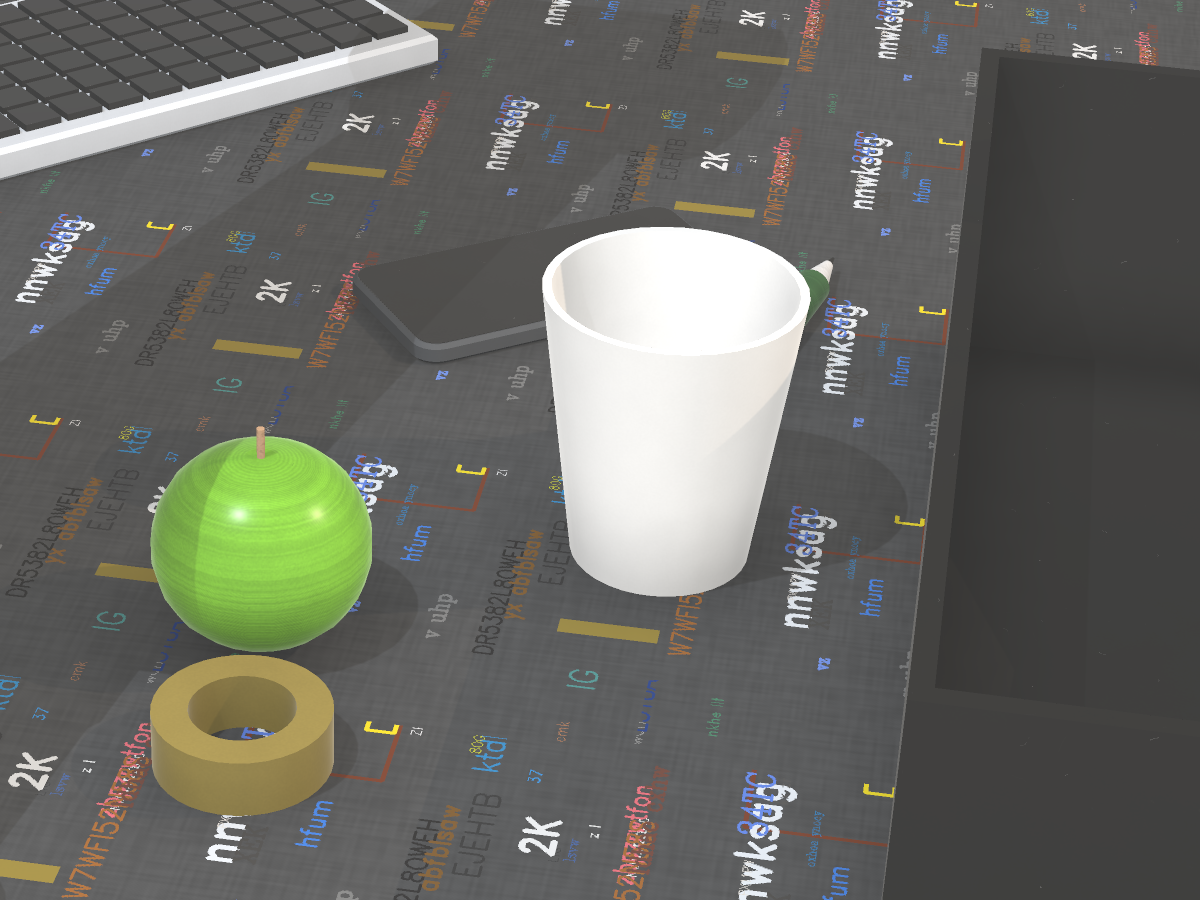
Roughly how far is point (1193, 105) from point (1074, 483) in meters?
0.141

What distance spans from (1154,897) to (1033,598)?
240mm

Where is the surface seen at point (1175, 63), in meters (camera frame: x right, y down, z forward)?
(0.259, -0.174, 1.377)

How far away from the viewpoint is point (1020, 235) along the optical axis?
1.113 meters

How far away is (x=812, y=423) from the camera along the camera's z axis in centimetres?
109.1

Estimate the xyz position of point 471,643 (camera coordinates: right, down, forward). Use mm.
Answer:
(-41, 61, 966)

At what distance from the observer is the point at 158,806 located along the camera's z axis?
888 mm

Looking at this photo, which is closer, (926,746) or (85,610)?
(926,746)

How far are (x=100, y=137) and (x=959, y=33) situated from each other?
402mm

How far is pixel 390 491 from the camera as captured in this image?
1040 mm

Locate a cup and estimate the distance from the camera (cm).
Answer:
(663,413), 94.6 cm

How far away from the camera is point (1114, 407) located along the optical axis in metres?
1.105

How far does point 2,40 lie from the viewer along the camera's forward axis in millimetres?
1298

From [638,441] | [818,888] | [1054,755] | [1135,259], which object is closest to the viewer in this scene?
[1054,755]

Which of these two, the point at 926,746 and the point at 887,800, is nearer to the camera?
the point at 926,746

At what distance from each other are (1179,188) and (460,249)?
0.898ft

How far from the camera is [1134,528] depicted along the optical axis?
103.6 cm

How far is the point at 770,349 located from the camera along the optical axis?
0.944 m
